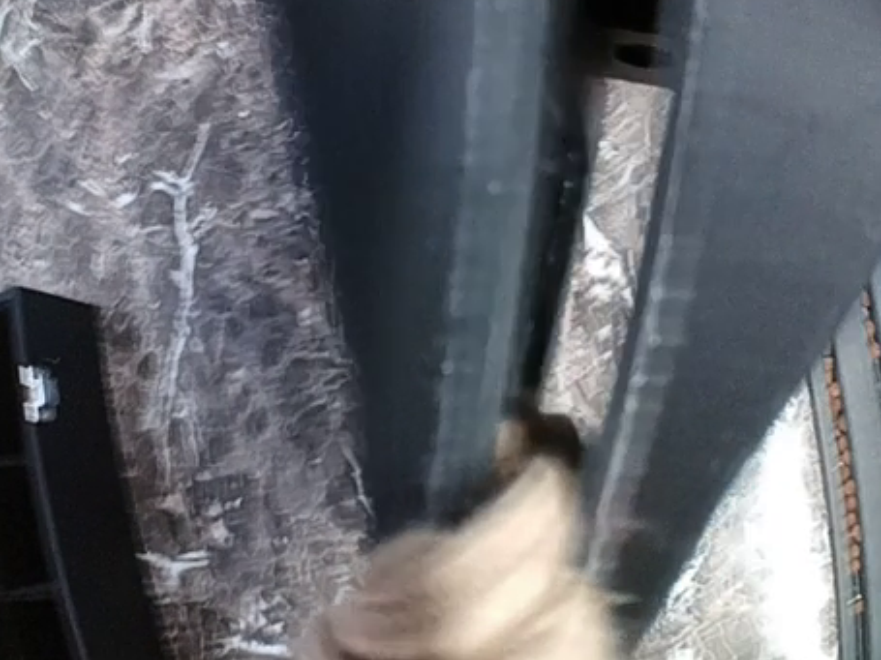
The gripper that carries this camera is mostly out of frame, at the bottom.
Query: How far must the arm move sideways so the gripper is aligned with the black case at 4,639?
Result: Probably 29 centimetres left.
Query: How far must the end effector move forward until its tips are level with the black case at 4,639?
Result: Still 16 centimetres.
